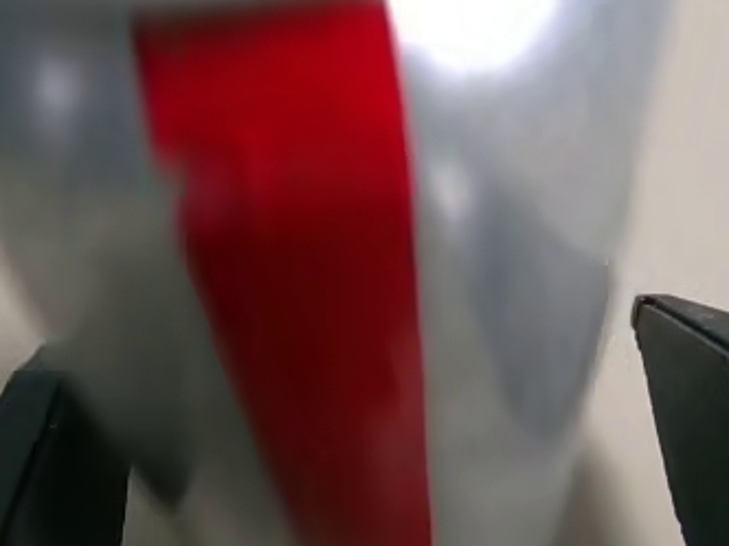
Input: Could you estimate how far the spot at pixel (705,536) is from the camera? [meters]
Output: about 0.101 m
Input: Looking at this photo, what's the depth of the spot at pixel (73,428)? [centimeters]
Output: about 9.3 cm
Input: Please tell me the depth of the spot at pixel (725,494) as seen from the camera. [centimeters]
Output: about 9.7 cm
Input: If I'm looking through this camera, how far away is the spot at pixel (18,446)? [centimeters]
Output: about 8.7 cm
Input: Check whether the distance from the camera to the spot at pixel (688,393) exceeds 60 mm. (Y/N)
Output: Y
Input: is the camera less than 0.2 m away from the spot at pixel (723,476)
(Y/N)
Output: Y
